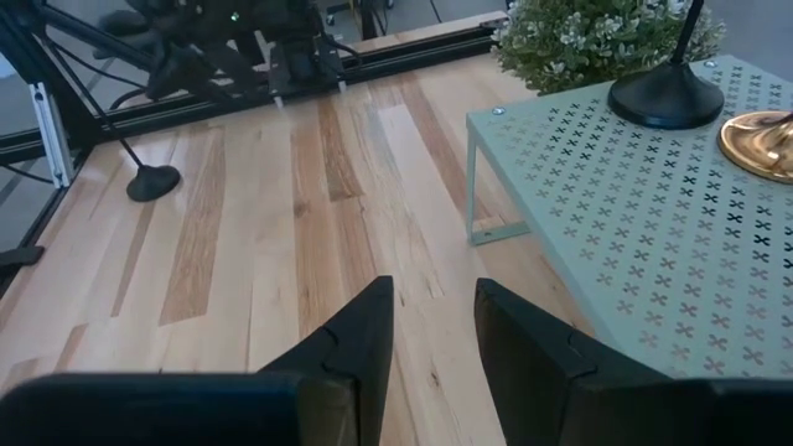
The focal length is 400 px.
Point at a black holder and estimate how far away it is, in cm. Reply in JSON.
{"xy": [155, 180], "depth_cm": 51.1}
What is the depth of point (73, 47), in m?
0.551
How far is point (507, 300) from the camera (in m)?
0.089
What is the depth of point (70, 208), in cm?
51.1
